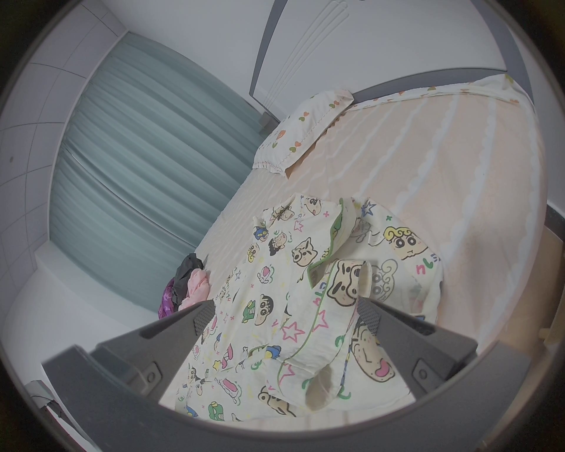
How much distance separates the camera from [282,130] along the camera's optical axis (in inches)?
20.41

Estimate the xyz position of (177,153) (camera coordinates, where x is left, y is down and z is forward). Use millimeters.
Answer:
(1053, -738, 1259)

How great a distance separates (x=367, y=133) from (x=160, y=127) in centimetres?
179.3

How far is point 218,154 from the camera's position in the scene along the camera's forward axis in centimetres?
139.9

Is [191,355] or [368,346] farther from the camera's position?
[191,355]

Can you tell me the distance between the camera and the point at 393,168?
0.19 metres

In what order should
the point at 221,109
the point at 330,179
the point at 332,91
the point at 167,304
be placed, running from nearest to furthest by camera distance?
1. the point at 330,179
2. the point at 332,91
3. the point at 167,304
4. the point at 221,109

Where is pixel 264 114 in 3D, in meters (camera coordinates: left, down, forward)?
(0.162, -1.023, 1.194)

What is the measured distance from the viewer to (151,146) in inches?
44.59

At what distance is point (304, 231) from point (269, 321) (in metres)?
0.15

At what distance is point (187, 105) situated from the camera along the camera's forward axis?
109.8 centimetres

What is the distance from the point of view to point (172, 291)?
0.57m

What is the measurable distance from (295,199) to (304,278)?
19.7cm

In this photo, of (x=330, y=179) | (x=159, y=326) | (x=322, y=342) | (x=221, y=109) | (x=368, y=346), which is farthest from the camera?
(x=221, y=109)

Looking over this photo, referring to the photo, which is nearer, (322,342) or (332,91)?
(322,342)

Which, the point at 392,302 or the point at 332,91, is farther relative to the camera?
the point at 332,91

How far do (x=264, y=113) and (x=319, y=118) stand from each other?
100.9 cm

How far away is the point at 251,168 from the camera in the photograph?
5.138ft

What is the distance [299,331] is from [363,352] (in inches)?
2.92

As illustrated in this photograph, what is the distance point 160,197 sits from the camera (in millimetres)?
1361

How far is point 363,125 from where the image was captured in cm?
31.4

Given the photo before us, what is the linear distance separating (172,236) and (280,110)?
1.71 meters

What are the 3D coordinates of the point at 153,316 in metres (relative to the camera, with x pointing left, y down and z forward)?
(2.156, 1.510, 1.821)
